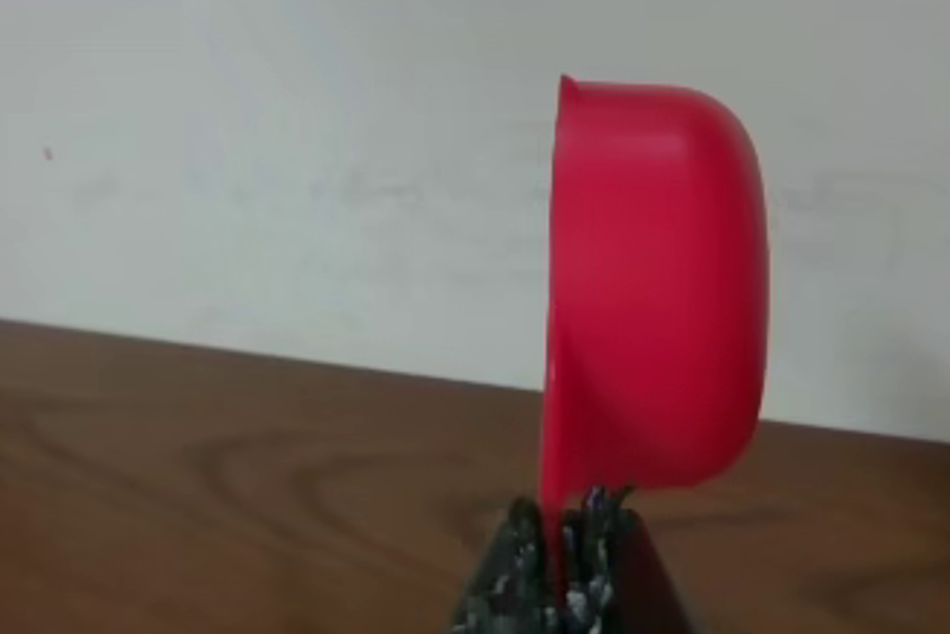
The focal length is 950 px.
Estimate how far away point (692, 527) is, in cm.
47.8
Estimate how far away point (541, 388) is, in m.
0.598
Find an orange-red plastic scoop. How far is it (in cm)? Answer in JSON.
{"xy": [655, 210], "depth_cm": 9.6}
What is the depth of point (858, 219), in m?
0.444
